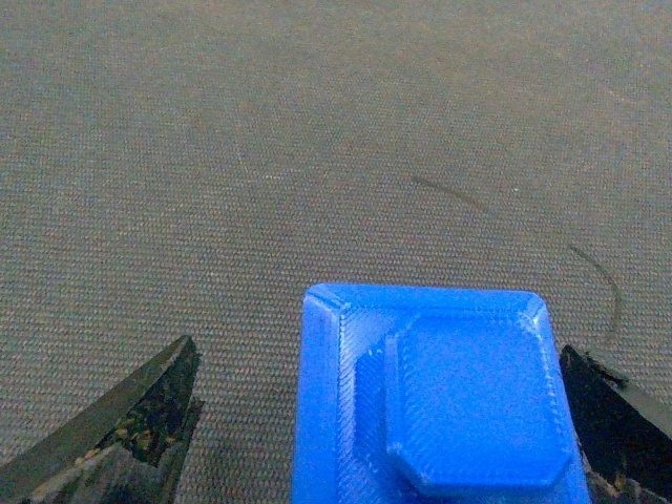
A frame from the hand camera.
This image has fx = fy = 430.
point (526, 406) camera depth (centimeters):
6.4
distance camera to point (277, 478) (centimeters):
11.2
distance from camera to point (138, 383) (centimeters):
7.8
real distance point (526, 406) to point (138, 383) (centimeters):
6.7
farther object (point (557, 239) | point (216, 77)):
point (216, 77)
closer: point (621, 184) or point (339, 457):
point (339, 457)
